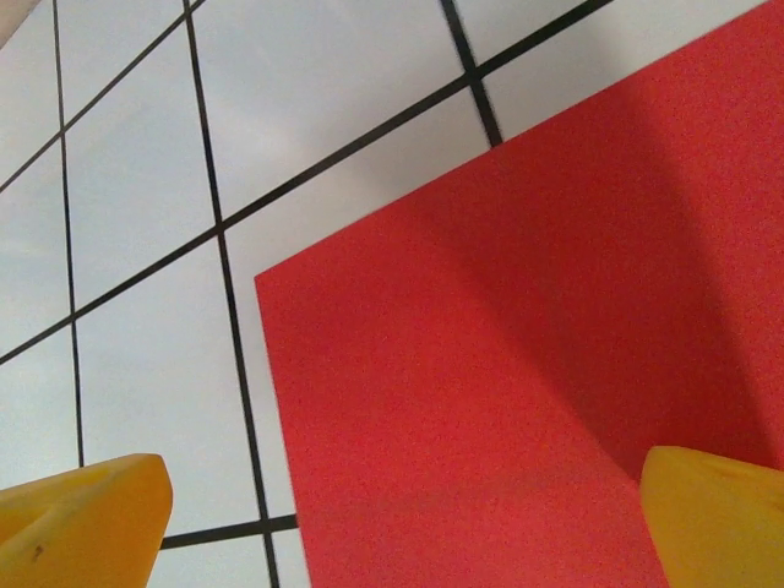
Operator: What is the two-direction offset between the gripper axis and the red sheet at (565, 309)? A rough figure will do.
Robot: Move 0.04m to the right and 0.02m up to align with the red sheet.
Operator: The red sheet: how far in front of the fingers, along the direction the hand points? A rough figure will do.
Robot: Close to 0.03m.
